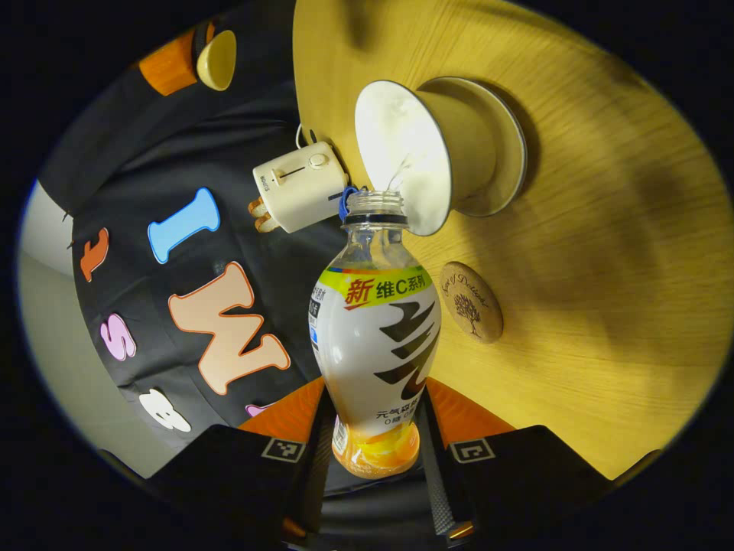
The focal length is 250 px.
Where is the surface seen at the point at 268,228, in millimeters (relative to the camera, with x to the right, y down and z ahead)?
(-200, -109, 461)

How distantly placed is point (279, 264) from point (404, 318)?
0.589 meters

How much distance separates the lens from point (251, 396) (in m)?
0.559

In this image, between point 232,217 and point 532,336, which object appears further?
point 232,217

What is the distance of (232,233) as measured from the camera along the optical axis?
61.0cm

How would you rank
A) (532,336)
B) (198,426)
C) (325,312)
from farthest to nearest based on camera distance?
(198,426) → (532,336) → (325,312)

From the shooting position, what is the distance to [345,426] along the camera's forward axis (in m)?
0.102

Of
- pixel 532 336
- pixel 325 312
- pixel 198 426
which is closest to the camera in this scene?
pixel 325 312

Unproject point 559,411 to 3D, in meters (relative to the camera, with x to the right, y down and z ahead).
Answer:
(0.165, 0.133, 0.129)

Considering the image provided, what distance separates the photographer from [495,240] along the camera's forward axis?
144 mm

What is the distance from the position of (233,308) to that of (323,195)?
433 millimetres

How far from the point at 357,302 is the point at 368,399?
4.7 centimetres

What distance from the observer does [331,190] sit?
36.7cm

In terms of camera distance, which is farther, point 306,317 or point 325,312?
point 306,317

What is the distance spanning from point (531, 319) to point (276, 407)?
0.554 feet

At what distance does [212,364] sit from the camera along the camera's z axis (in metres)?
0.554

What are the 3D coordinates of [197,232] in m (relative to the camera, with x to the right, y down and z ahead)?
(-0.508, -0.148, 0.596)

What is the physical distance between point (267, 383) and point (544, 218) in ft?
2.300

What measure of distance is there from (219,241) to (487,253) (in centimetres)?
68.3

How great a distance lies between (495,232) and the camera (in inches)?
5.57

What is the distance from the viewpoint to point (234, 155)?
22.65 inches

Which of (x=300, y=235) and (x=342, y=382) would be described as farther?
(x=300, y=235)

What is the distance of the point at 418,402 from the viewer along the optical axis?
0.353 feet
